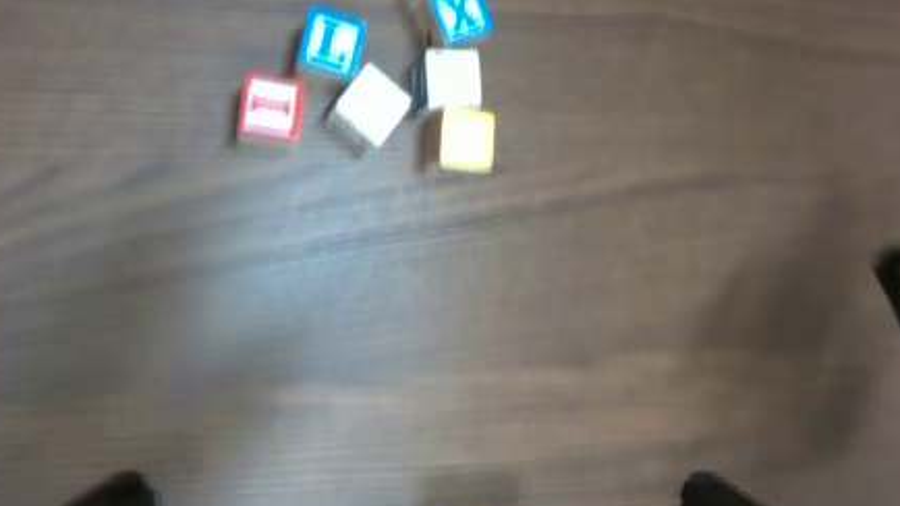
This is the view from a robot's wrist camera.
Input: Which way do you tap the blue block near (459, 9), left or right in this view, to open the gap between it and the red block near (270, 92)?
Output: Right.
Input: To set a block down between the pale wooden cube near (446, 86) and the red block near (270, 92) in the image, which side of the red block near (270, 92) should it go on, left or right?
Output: Right.
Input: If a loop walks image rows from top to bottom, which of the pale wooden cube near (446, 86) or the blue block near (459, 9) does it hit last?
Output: The pale wooden cube.
